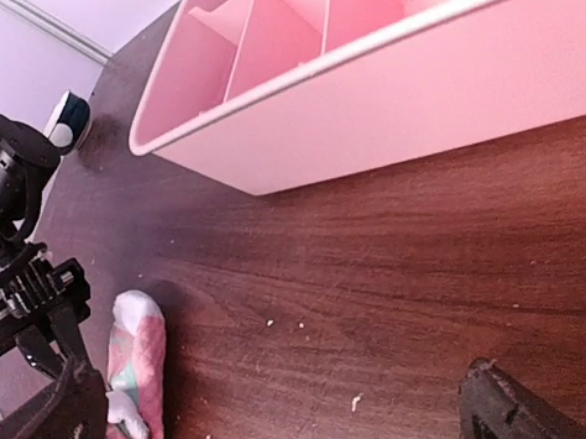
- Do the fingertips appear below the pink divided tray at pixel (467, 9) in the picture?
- yes
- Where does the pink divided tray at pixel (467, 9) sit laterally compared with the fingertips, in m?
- right by 0.049 m
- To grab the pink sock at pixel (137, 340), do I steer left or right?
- left
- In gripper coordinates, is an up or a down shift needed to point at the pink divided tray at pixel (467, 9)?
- up
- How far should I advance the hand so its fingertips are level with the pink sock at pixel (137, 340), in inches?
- 4.6 in
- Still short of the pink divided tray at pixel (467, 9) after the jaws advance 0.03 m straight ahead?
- yes
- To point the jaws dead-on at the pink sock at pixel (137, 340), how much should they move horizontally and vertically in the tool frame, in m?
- left by 0.090 m and down by 0.114 m
